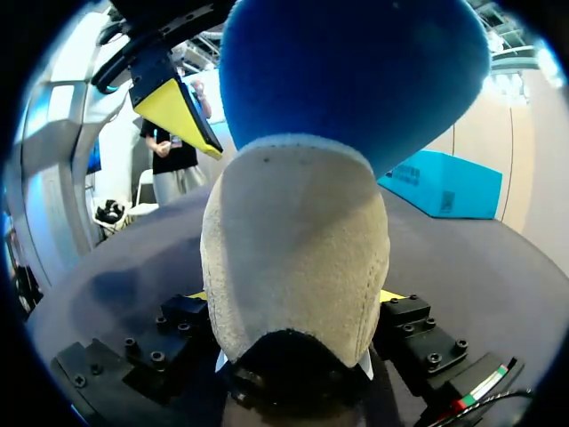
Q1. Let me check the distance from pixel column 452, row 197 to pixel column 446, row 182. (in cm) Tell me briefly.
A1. Best guess: 4.3 cm.

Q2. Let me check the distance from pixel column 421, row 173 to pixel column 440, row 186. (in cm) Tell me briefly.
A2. Best guess: 7.2 cm.

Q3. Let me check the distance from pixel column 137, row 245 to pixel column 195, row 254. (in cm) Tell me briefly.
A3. Best guess: 12.4 cm.

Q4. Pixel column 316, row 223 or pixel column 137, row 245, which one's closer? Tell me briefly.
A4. Pixel column 316, row 223 is closer to the camera.

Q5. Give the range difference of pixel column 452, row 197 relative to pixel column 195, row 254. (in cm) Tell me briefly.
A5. Pixel column 452, row 197 is 10.3 cm farther back.

